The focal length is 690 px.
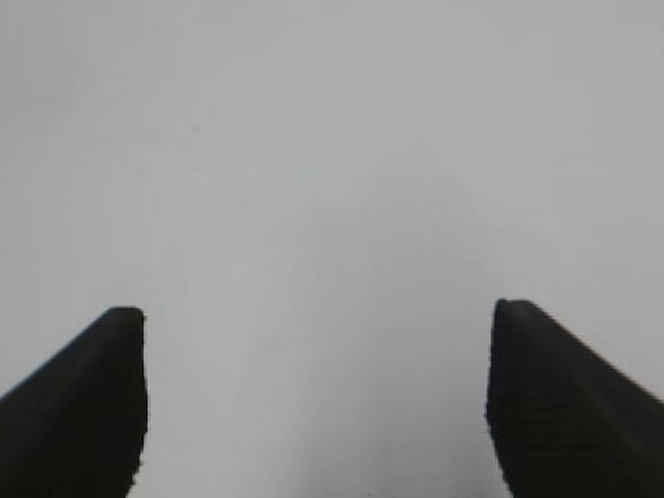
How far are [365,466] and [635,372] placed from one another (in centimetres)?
15.0

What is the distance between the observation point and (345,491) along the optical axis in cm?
34.1

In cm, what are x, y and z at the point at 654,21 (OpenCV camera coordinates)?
(24.3, -17.1, 51.7)

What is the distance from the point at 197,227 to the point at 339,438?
0.16 meters

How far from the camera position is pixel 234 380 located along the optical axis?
0.37 m

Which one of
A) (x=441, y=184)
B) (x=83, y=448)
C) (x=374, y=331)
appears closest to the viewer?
(x=83, y=448)

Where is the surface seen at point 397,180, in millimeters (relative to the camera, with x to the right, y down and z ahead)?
(42, -44, 443)

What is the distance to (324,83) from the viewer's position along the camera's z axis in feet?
1.62

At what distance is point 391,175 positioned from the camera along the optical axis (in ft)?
1.46

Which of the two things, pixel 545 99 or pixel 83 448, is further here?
pixel 545 99

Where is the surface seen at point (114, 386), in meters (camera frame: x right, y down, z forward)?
(-0.032, 0.020, 0.104)

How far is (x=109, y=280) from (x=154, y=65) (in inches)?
7.28

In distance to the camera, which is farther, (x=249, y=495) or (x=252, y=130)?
(x=252, y=130)

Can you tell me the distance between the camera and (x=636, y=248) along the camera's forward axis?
0.41m

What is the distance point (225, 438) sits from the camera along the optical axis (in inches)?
14.05

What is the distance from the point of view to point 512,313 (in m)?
0.11

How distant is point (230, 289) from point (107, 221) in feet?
0.31

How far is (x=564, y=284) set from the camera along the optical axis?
39.9 centimetres

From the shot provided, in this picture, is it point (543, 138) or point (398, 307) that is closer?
point (398, 307)

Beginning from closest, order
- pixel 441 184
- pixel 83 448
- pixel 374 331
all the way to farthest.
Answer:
pixel 83 448 < pixel 374 331 < pixel 441 184

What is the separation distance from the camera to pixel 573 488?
0.09 m

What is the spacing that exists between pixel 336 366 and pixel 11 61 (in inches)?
13.76

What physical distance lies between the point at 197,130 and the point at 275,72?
0.07 metres
